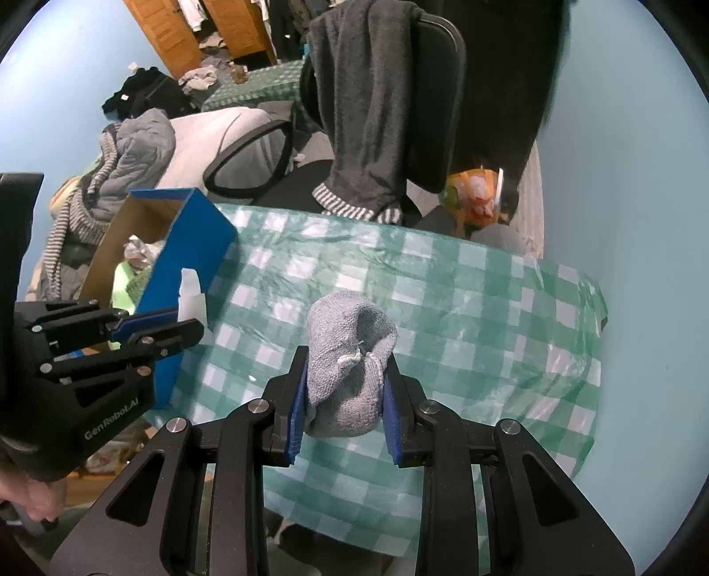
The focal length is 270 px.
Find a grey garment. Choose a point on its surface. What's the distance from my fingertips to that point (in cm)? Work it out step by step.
Where the fingertips would meet: pixel (345, 362), depth ≈ 12.9 cm
Grey garment: pixel (350, 332), depth ≈ 10.2 cm
Ahead = object depth − fingertip depth = 10.2 − 12.9 = -2.7 cm
Right of the fingertips ≈ 0.2 cm
Down from the fingertips ≈ -1.9 cm
Straight-line distance = √(ahead² + right² + down²) = √((-2.7)² + 0.2² + (-1.9)²) = 3.3 cm
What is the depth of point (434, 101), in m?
0.358
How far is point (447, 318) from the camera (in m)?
0.288
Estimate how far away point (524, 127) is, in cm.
66.7
